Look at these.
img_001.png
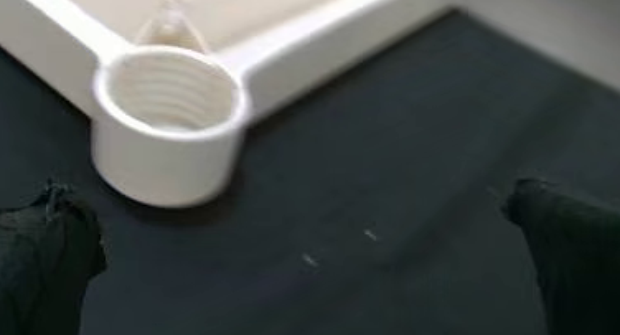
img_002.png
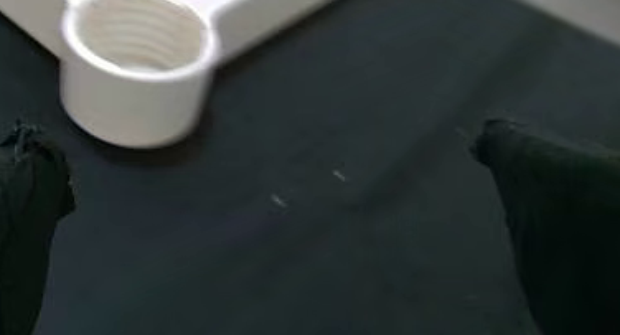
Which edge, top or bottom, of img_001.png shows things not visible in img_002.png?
top
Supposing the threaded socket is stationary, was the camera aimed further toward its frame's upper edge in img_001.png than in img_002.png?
yes
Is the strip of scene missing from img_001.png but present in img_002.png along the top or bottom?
bottom
